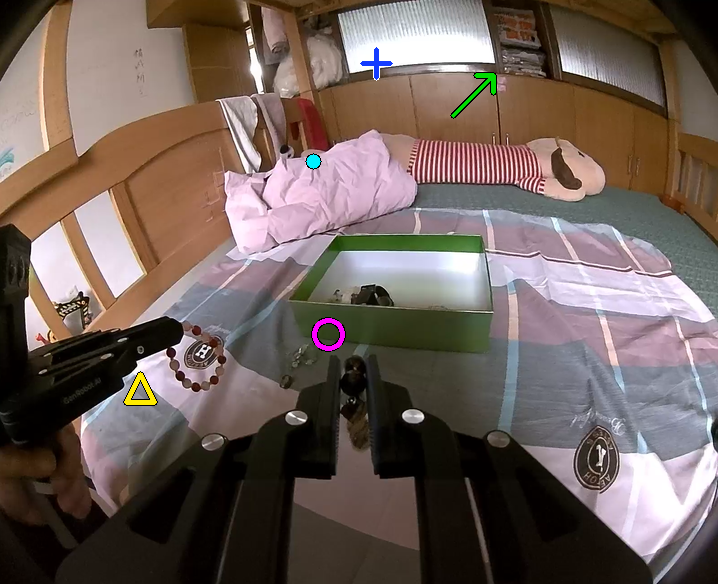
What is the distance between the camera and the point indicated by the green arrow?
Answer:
I'd estimate 81.2 centimetres.
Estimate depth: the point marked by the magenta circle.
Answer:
About 39.9 centimetres from the camera.
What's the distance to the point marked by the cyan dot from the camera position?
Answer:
Its depth is about 76.1 centimetres.
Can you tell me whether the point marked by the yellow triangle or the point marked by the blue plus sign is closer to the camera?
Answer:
Closer: the point marked by the yellow triangle
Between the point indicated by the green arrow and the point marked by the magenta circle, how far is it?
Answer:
Around 123.8 centimetres.
